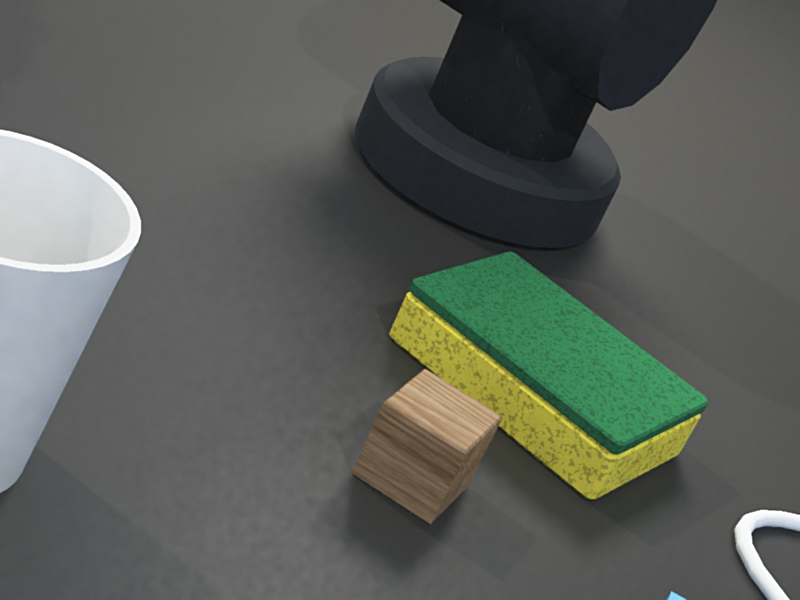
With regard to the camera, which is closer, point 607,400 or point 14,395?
point 14,395

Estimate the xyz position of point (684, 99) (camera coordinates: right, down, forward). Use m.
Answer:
(0.184, -0.130, 1.037)

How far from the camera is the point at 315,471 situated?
0.559 m

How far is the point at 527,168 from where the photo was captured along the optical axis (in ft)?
2.486

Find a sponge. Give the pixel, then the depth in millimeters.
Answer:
[548, 371], 616 millimeters

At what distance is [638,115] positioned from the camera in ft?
3.215

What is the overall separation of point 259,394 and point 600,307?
21.8cm

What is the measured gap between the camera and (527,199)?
746 mm

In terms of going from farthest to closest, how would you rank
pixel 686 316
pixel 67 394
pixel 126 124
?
1. pixel 686 316
2. pixel 126 124
3. pixel 67 394

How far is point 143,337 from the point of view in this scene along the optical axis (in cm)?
58.8

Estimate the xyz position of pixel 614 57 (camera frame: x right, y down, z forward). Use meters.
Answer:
(0.096, -0.108, 0.714)

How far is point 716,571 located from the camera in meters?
0.599

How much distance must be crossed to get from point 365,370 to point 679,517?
5.29 inches

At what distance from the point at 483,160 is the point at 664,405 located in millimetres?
172

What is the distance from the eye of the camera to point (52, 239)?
1.619 feet

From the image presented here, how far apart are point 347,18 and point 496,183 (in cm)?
23.6

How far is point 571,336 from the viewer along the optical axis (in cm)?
64.6

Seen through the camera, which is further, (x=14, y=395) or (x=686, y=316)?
(x=686, y=316)
